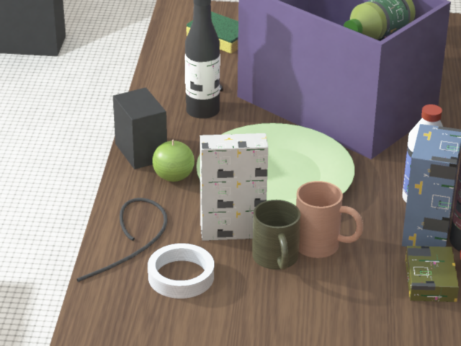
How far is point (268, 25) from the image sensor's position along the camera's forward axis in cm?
211.3

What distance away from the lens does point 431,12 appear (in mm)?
2050

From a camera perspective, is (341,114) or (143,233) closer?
(143,233)

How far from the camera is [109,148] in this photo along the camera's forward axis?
338.0 centimetres

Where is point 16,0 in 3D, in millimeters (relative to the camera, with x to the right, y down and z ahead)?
(-639, -515, 3688)

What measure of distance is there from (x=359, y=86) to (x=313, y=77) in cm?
9.7

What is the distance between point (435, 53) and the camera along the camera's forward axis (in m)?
2.11

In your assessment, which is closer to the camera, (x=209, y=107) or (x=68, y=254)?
(x=209, y=107)

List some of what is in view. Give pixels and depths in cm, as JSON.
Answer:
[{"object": "mug", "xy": [276, 234], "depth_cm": 180.8}]

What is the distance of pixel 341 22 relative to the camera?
7.413ft

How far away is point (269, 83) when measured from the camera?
217.5 cm

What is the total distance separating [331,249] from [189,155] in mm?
295

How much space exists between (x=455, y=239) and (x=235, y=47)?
68.7 centimetres

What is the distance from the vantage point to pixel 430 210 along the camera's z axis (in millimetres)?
1843

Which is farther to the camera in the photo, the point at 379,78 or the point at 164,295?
the point at 379,78

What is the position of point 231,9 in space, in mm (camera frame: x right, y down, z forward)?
(2, -333, 2524)

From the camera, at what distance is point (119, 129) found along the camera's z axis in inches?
81.55

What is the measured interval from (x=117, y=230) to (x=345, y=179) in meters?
0.38
